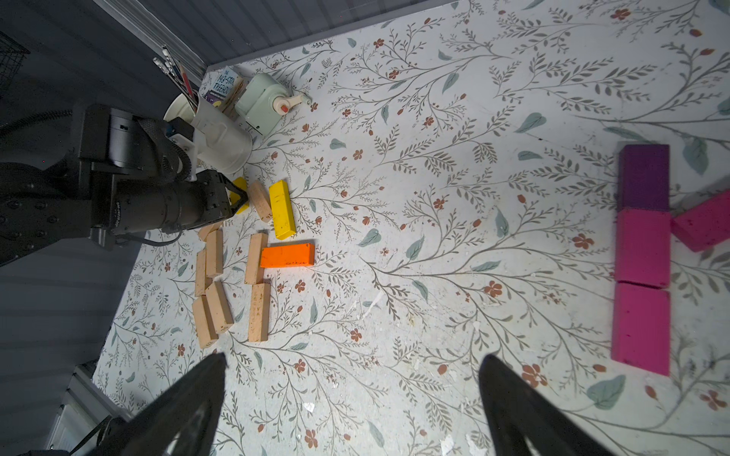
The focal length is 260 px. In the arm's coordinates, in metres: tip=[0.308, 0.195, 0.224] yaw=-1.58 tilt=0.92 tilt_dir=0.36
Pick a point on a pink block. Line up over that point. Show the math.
Pink block: at (640, 344)
Spot straight below the gripper: (437, 345)
Offset right in the image ≈ 0.157 m
Offset up in the image ≈ 0.005 m
Image right, in the arm's axes = (cos(yaw), sin(yaw)) = (cos(-1.58), sin(-1.58)) = (-0.009, -1.000)
Image up, in the arm's axes = (-sin(yaw), cos(yaw)) = (1.000, -0.009)
Move = offset right * image right + offset up * image up = 0.157 * (-0.009, -1.000) + 0.005 * (1.000, -0.009) = (0.004, -0.157) m
New position = tip + move = (0.308, 0.195) + (0.004, -0.157) = (0.312, 0.038) m
Distance to move = sqrt(0.004^2 + (-0.157)^2) = 0.157 m
Lined up to begin with (within 0.02 m)? 0.157 >= 0.02, so no
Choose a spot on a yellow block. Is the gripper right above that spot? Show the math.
Yellow block: at (285, 228)
Spot straight below the gripper: (437, 345)
Offset right in the image ≈ -0.206 m
Offset up in the image ≈ 0.147 m
Image right, in the arm's axes = (cos(yaw), sin(yaw)) = (cos(-1.58), sin(-1.58)) = (-0.009, -1.000)
Image up, in the arm's axes = (-sin(yaw), cos(yaw)) = (1.000, -0.009)
Move = offset right * image right + offset up * image up = -0.206 * (-0.009, -1.000) + 0.147 * (1.000, -0.009) = (0.149, 0.205) m
New position = tip + move = (0.308, 0.195) + (0.149, 0.205) = (0.457, 0.400) m
Distance to move = sqrt(0.149^2 + 0.205^2) = 0.253 m
Lined up (within 0.02 m)? 0.253 >= 0.02, so no
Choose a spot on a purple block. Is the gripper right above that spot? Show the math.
Purple block: at (642, 159)
Spot straight below the gripper: (437, 345)
Offset right in the image ≈ 0.200 m
Offset up in the image ≈ 0.151 m
Image right, in the arm's axes = (cos(yaw), sin(yaw)) = (cos(-1.58), sin(-1.58)) = (-0.009, -1.000)
Image up, in the arm's axes = (-sin(yaw), cos(yaw)) = (1.000, -0.009)
Move = offset right * image right + offset up * image up = 0.200 * (-0.009, -1.000) + 0.151 * (1.000, -0.009) = (0.149, -0.201) m
New position = tip + move = (0.308, 0.195) + (0.149, -0.201) = (0.457, -0.006) m
Distance to move = sqrt(0.149^2 + (-0.201)^2) = 0.250 m
Lined up (within 0.02 m)? 0.250 >= 0.02, so no
